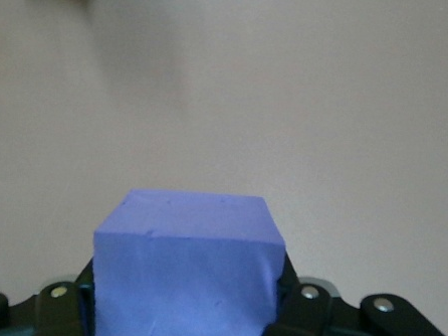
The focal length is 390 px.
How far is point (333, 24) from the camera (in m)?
0.37
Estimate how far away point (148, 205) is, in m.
0.15
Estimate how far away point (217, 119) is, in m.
0.38
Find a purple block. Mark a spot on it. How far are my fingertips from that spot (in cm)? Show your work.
Where the fingertips would meet: at (193, 272), depth ≈ 16.4 cm
Purple block: at (189, 264), depth ≈ 11.8 cm
Ahead = object depth − fingertip depth = 11.8 − 16.4 = -4.6 cm
Right of the fingertips ≈ 0.2 cm
Down from the fingertips ≈ -2.0 cm
Distance = √(ahead² + right² + down²) = √((-4.6)² + 0.2² + (-2.0)²) = 5.0 cm
